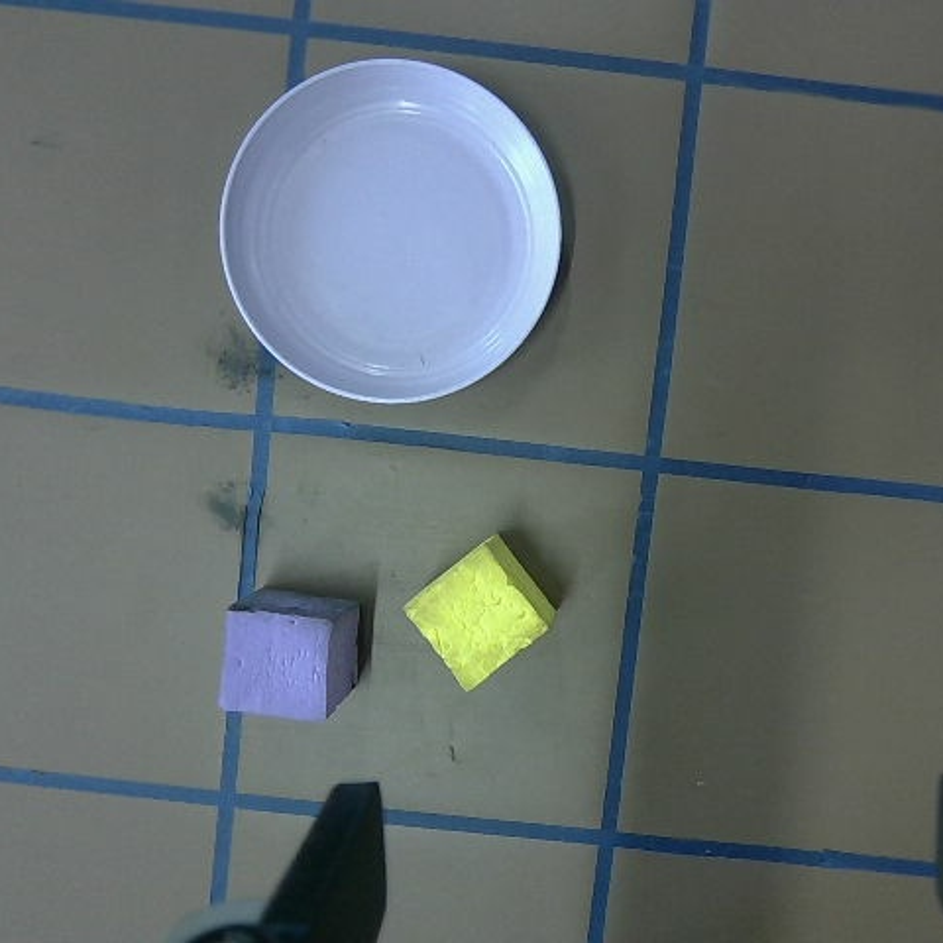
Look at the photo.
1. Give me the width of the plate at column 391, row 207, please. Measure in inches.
I'd estimate 7.8 in.
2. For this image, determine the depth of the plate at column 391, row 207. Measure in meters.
The plate at column 391, row 207 sits about 0.550 m away.
